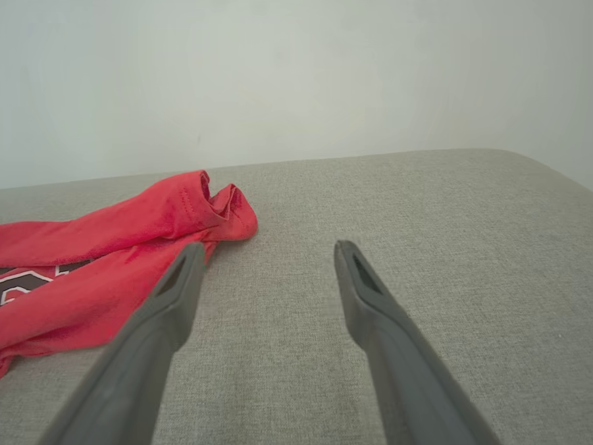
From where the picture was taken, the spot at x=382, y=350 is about 3 in away.
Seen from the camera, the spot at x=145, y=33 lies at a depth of 20 in.
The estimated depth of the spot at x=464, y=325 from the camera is 8 in.
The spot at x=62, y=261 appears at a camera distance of 9 in.
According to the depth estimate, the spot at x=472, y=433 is 2 in from the camera.
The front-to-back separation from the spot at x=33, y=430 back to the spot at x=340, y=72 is 16 in.
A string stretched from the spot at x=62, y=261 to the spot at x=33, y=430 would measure 5 in.
